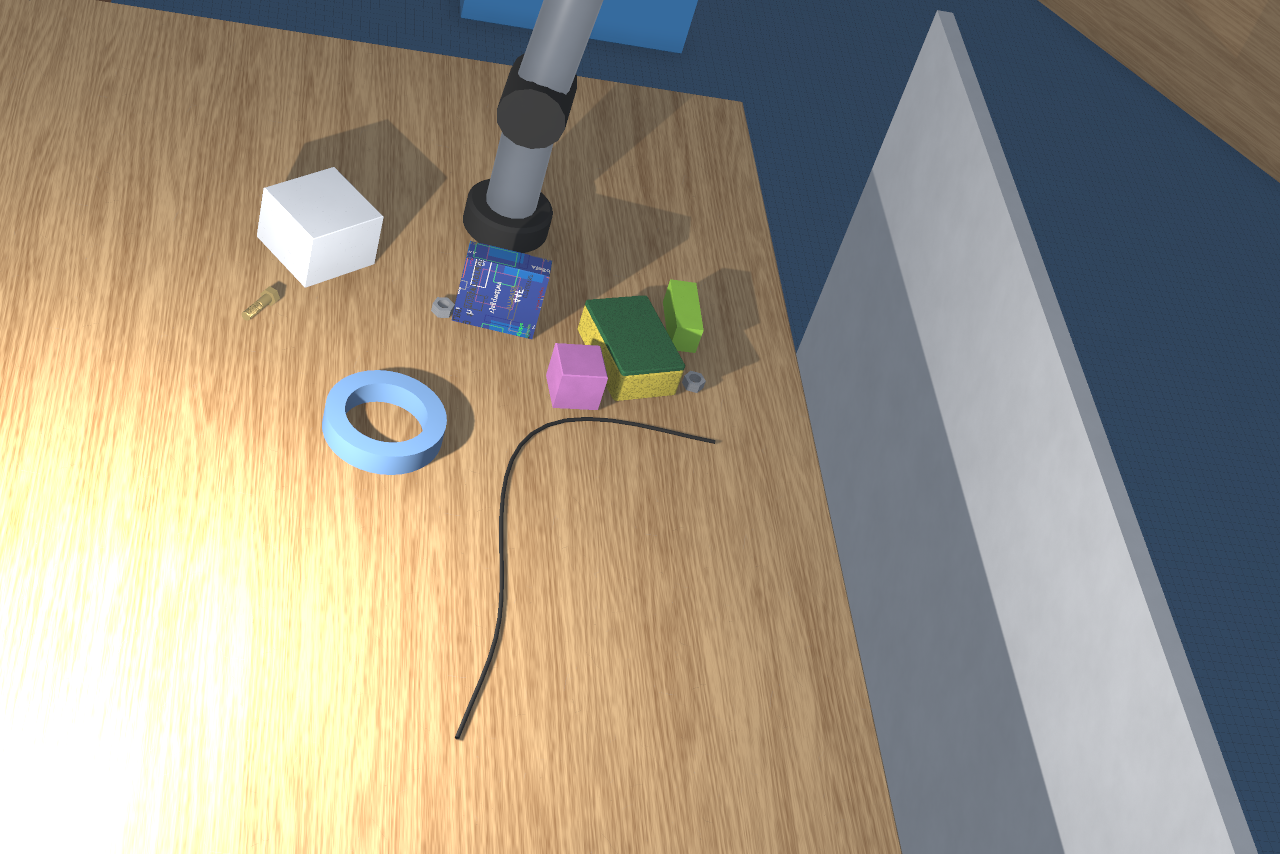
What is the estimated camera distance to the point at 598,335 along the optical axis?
1.896 meters

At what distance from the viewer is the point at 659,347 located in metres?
1.893

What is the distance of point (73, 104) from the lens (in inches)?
78.77

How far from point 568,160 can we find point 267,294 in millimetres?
439

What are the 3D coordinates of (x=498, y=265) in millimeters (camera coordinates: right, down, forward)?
(-136, -155, 1855)

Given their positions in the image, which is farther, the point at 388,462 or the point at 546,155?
the point at 546,155

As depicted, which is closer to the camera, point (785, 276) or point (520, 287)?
point (520, 287)

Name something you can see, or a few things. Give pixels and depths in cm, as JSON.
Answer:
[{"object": "block", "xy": [683, 315], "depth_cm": 195.1}, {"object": "sponge", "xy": [632, 347], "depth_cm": 188.3}]

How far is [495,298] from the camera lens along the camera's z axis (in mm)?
1883

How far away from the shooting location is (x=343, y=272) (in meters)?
1.913

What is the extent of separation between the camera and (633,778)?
1.567 metres

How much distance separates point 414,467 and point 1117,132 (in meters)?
2.446

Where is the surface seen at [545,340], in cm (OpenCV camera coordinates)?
(-9.4, -8.6, 192.1)

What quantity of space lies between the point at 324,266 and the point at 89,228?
229mm

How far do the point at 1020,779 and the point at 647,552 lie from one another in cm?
42.2

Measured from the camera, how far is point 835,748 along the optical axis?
164.2 cm

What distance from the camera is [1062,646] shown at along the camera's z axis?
5.804 feet
